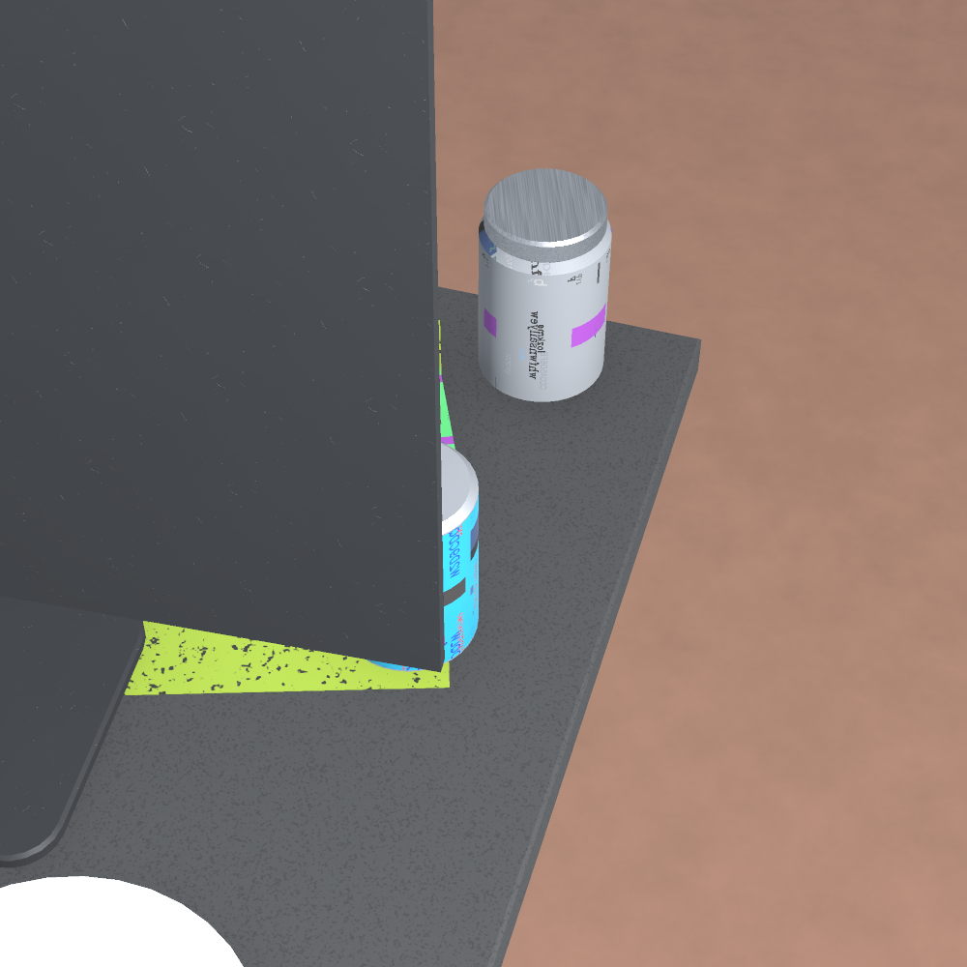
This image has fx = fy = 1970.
Is the point at (830, 694) out past 3 meters from the camera?
A: Yes
B: No
Answer: B
Estimate the camera's range to the jar at (543, 284).
A: 0.6 meters
B: 1.1 meters
Answer: B
Is distance camera to the point at (24, 584) smaller than 2 meters?
A: Yes
B: No
Answer: A
